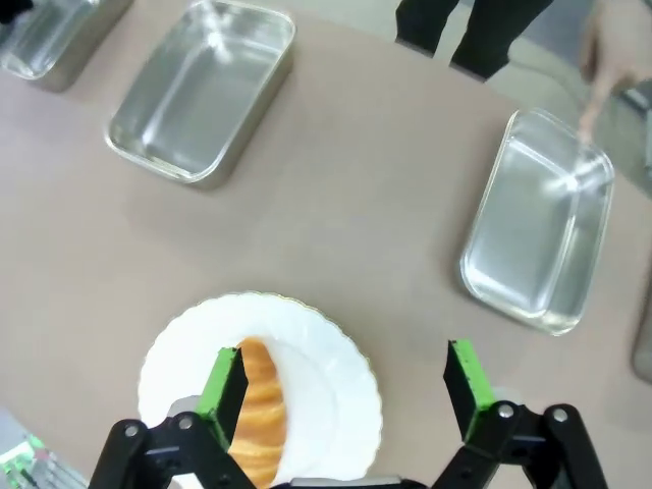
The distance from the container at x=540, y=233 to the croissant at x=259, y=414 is 310 mm.
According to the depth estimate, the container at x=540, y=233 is 324 mm from the camera.
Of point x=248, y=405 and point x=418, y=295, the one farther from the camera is point x=418, y=295.
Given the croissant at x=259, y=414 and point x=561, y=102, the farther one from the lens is point x=561, y=102.
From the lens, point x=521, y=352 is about 313 mm away.
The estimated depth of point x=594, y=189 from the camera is 297 mm.
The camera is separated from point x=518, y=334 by 315 mm.
